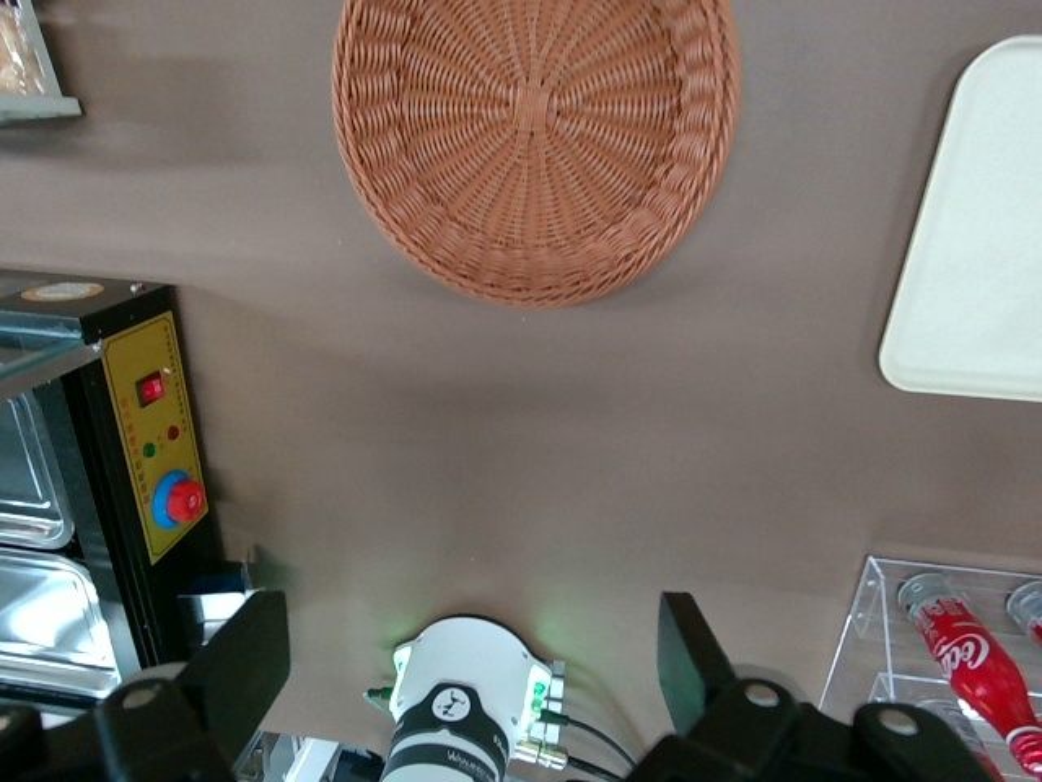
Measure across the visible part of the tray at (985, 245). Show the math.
Physical span ≈ 25.4 cm
Opposite edges: (960, 75), (960, 395)
Span in pixels = 395 - 75 = 320 px
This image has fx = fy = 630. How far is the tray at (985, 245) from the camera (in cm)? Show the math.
Distance = focal length × physical span / span in pixels = 630 × 25.4 / 320 = 50.0 cm
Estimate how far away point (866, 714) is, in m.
0.099
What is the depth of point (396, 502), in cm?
67.9
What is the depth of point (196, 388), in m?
0.656
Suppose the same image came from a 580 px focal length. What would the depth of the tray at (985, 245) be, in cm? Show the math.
Distance = focal length × physical span / span in pixels = 580 × 25.4 / 320 = 46.0 cm
